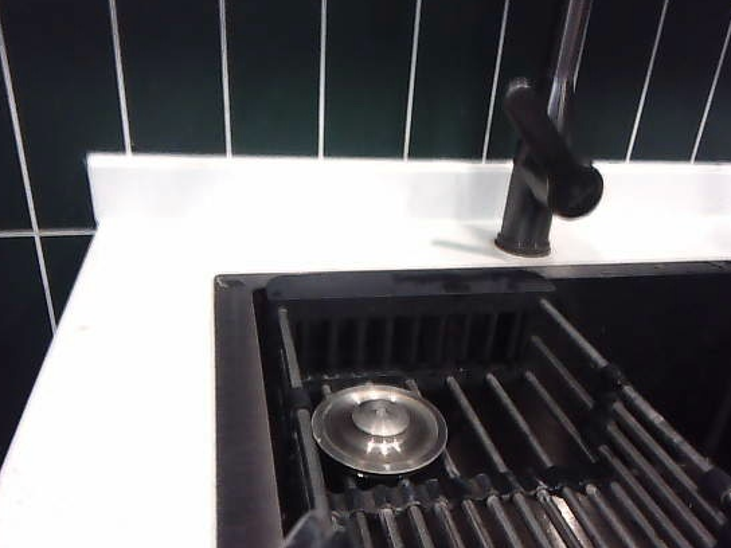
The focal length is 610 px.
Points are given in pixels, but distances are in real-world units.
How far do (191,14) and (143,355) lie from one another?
10.73 inches

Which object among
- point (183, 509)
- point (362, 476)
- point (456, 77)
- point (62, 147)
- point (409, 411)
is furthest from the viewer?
point (456, 77)

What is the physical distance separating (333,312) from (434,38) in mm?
258

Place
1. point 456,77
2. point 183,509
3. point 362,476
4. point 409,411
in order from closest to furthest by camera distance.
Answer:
point 183,509 → point 362,476 → point 409,411 → point 456,77

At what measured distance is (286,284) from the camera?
42.0 centimetres

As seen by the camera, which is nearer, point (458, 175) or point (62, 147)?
point (62, 147)

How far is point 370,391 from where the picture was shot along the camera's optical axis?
1.348 ft

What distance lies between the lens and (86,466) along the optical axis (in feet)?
0.848

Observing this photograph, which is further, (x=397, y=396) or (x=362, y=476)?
(x=397, y=396)

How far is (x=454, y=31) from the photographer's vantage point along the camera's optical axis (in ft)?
1.700

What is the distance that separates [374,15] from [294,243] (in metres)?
0.194

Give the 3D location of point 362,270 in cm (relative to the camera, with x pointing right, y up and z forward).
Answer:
(-0.2, 0.2, 44.7)

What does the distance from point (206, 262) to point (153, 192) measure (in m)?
0.095

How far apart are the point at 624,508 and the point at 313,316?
0.734 feet

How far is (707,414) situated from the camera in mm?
564

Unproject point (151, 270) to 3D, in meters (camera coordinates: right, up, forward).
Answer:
(-0.152, 0.002, 0.440)

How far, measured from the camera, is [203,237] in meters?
0.504

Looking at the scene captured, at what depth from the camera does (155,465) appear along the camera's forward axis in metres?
0.261

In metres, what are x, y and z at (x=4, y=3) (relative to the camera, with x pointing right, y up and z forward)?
(-0.251, 0.188, 0.440)

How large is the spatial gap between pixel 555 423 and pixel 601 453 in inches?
2.16

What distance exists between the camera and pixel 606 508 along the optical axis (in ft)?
1.132

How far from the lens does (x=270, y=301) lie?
400mm
